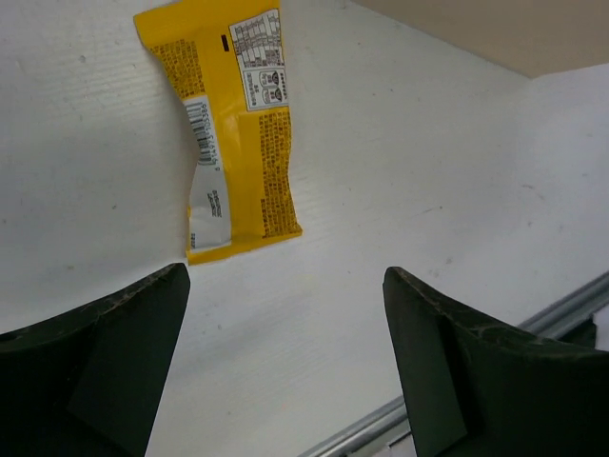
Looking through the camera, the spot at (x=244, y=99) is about 17 centimeters away.
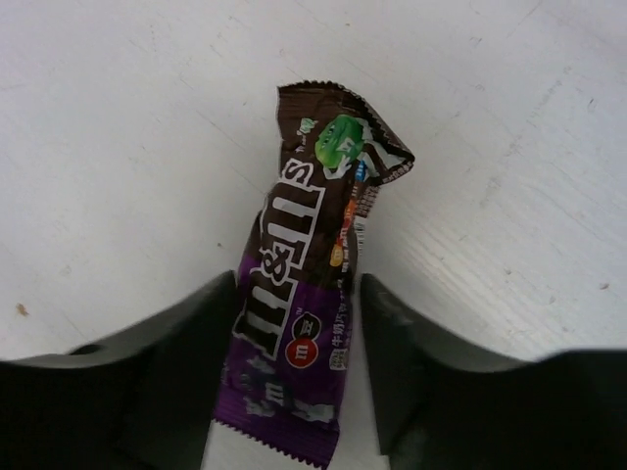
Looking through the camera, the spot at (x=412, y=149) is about 15 centimeters away.
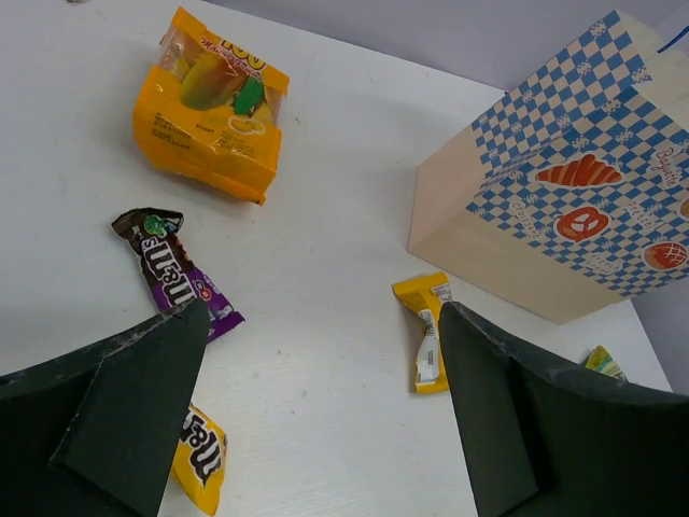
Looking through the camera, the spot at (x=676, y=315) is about 73 centimeters away.
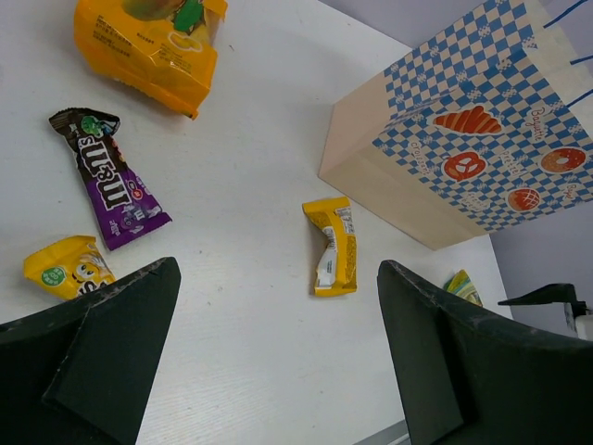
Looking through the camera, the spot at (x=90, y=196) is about 33 centimeters away.
